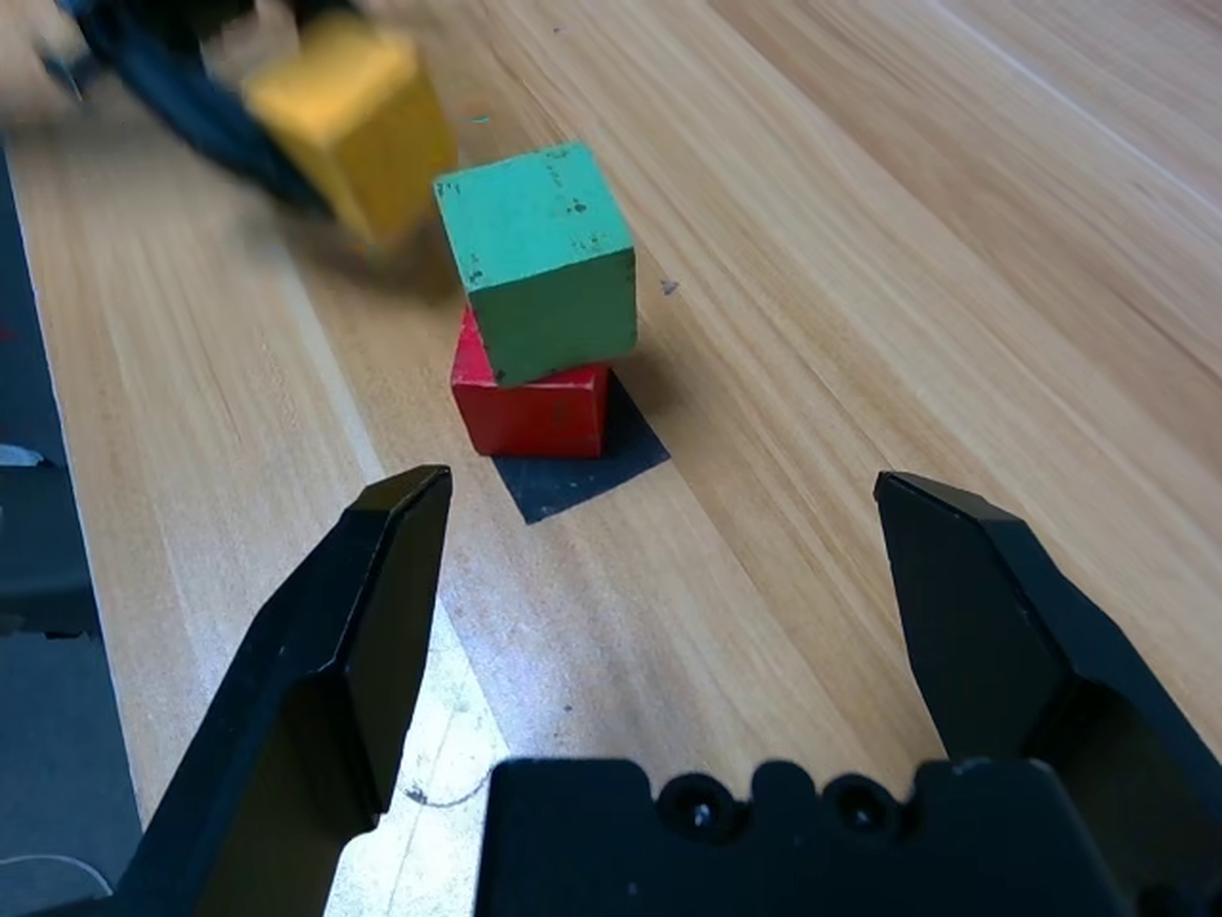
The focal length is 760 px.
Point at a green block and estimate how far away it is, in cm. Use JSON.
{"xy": [541, 239], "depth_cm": 18.0}
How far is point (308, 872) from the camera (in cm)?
7.8
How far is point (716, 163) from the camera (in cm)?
29.4
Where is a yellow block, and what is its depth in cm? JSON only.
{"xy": [350, 109], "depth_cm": 21.4}
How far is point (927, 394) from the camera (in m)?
0.234
